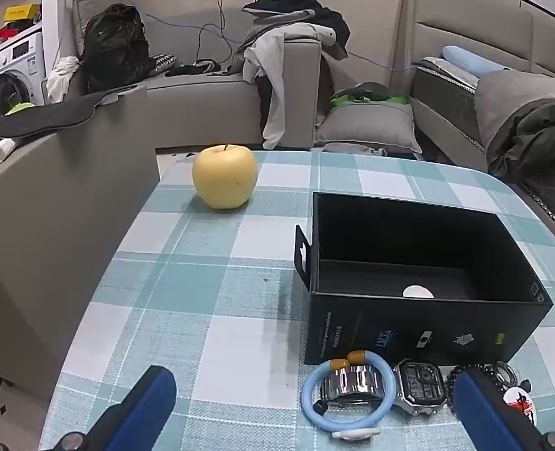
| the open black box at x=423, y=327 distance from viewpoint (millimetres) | 181 |
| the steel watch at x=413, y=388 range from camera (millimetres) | 176 |
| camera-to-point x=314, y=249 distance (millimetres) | 203 |
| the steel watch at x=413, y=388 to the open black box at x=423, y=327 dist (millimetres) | 41 |
